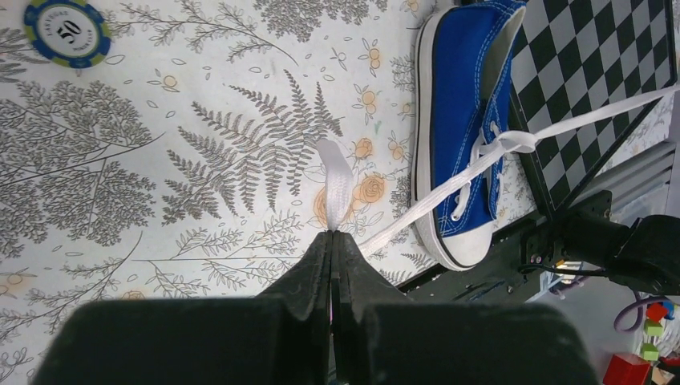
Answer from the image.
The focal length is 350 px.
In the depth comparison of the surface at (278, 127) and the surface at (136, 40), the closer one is the surface at (136, 40).
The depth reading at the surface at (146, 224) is 24 centimeters.
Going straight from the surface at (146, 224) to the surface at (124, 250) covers 2 centimeters.
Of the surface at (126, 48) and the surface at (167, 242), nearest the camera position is the surface at (126, 48).
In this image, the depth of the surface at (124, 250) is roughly 24 centimeters.
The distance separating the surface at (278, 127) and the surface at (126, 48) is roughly 11 centimeters.
